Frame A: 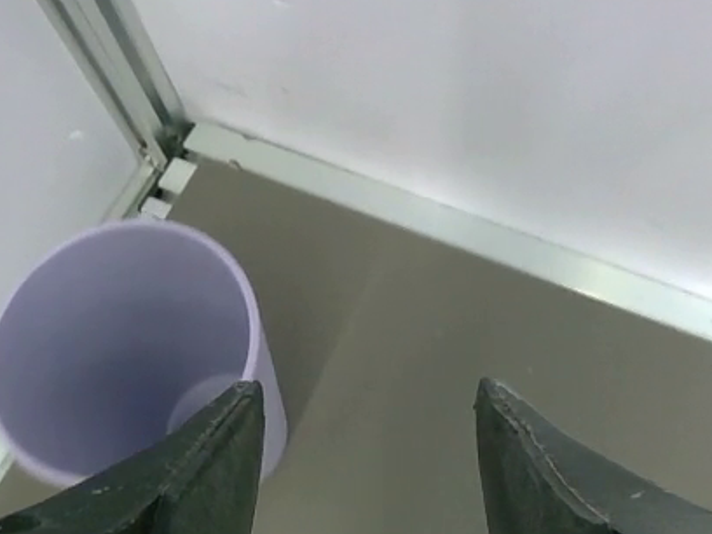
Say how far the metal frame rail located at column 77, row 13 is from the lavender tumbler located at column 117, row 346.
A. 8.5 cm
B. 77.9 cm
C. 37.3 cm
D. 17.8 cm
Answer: D
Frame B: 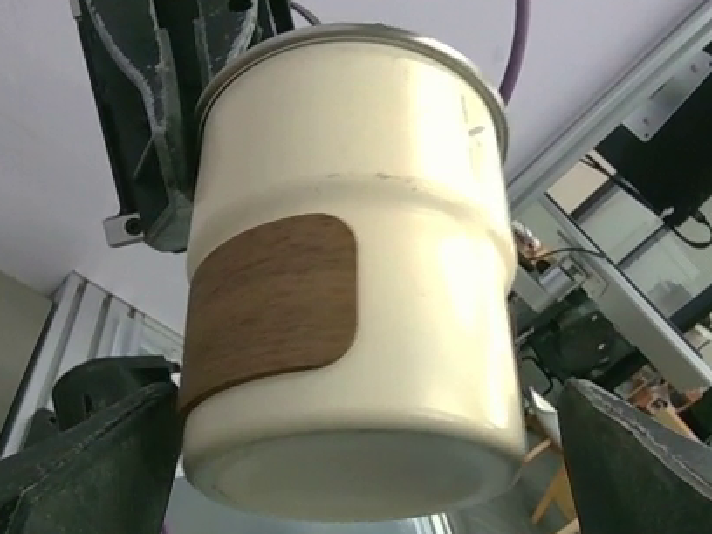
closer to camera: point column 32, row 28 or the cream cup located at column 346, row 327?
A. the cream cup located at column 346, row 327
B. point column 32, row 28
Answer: A
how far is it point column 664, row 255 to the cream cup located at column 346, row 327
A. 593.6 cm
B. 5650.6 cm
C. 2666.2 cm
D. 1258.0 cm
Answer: A
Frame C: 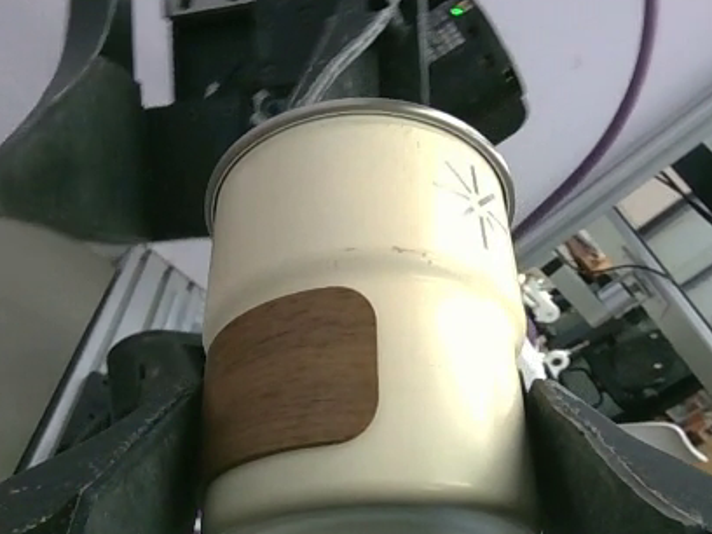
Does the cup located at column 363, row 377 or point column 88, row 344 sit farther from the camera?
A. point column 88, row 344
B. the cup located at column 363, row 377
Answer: A
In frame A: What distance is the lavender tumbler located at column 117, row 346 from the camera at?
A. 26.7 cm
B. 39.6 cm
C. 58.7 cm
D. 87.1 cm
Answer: A
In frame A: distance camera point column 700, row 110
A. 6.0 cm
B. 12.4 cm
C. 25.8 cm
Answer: C
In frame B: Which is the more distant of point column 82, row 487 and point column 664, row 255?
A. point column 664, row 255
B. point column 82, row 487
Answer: A
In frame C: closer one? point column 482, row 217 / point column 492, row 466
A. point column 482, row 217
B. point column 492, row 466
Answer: B
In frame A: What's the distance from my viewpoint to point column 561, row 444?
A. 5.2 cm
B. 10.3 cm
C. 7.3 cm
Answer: B
